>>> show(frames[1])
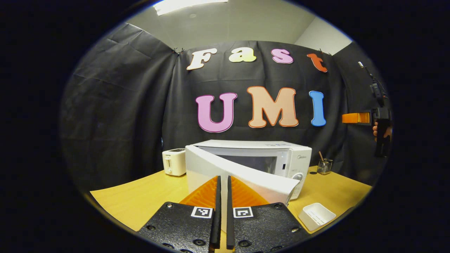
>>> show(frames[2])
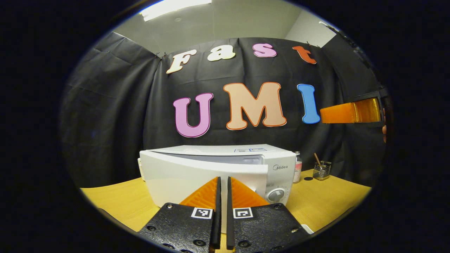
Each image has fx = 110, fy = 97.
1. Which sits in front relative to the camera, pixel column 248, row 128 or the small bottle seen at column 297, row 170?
The small bottle seen at column 297, row 170.
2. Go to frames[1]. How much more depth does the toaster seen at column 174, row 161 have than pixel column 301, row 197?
23.7 centimetres.
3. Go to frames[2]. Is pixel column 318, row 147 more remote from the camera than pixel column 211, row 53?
No.
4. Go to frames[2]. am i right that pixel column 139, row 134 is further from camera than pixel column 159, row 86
No.
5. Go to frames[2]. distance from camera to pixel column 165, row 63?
83.1 centimetres.
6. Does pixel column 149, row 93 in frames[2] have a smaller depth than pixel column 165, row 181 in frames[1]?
No.
